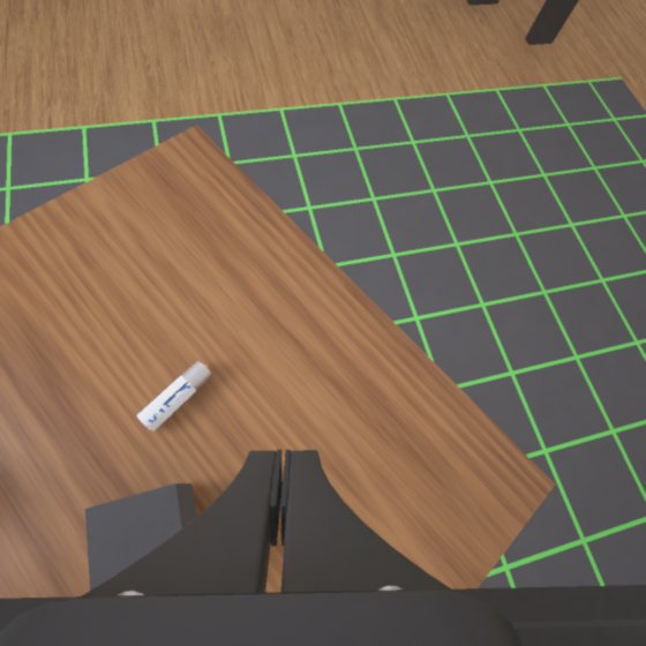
State the lateral offset of the battery seen at column 174, row 396 with respect to the gripper tips.
79 millimeters to the left
How much do the fingers need to go left or right to get in line with the block seen at column 134, row 527?
81 millimeters to the left
Is the gripper going to be short of the spot at pixel column 193, row 215 even after moving 140 millimeters in the direction it points?
yes
